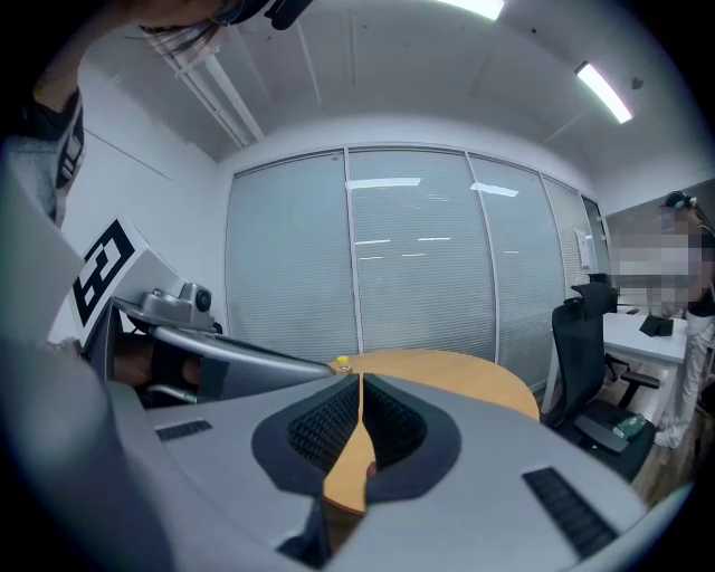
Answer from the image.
[INFO] the spot at pixel (297, 351) camera range (centimeters): 116.8
[INFO] d(the spot at pixel (316, 188), the spot at pixel (297, 351)) (centimeters): 126.1
[INFO] measured depth of the spot at pixel (435, 339) (centimeters): 114.6
[INFO] straight-line distance the spot at pixel (323, 187) to the spot at pixel (495, 230) (centimeters): 144.6
